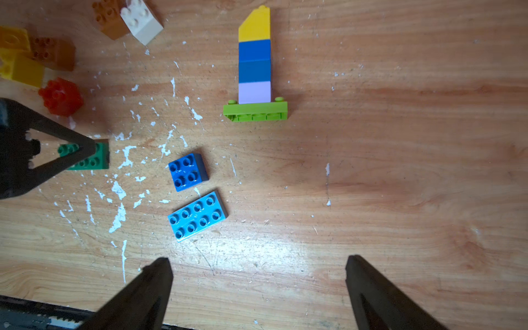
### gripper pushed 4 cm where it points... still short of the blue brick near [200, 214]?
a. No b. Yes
b

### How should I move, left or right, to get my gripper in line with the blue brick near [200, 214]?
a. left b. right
a

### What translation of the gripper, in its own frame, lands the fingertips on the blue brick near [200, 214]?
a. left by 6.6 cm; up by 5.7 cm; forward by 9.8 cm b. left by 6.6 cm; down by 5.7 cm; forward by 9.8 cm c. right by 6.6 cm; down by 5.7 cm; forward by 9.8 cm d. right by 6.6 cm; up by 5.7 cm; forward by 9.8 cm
b

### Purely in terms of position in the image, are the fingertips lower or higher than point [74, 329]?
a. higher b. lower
a

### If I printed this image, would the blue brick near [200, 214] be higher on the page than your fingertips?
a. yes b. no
a

